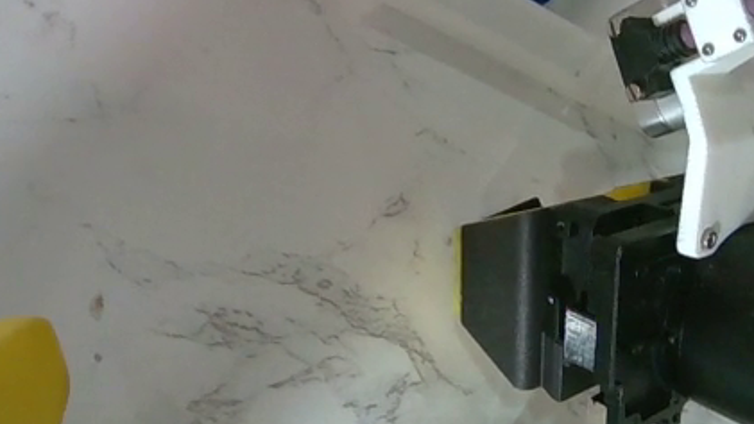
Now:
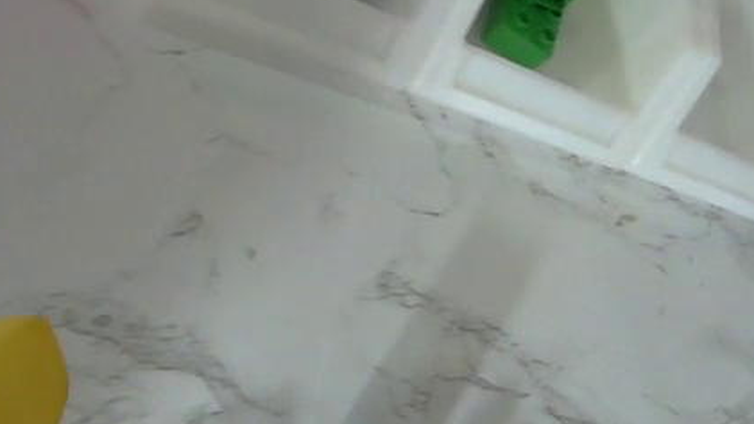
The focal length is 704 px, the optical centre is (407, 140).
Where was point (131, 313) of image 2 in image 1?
[348, 281]
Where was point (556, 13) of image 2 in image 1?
hidden
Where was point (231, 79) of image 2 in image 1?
[435, 81]
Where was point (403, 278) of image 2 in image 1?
hidden
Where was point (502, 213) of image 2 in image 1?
hidden
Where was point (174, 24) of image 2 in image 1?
[389, 26]
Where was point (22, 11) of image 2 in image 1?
[268, 2]
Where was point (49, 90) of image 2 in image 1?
[287, 73]
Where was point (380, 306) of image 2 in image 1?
hidden
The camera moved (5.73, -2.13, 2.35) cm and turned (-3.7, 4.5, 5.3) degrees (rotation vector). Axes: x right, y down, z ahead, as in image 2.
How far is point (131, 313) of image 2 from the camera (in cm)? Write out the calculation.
Match in image 1: (348, 281)
Lens distortion: small
Corrected for the turn = (348, 281) rotated by (3.7, -4.5, -5.3) degrees = (304, 243)
Shift in x = 304 − 131 = 173 px
Pixels from centre = 304 − 407 = -103 px
Depth = (focal length × move right − pixels from centre × move ahead) ÷ shift = (704 × 5.73 − (-103) × 2.35) ÷ 173 = (4033.92 − (-242.05)) ÷ 173 = 4275.97 ÷ 173 = 24.7 cm
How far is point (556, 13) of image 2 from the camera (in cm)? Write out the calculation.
Match in image 1: hidden, so can't triangulate
Estimated depth ≈ 36.0 cm
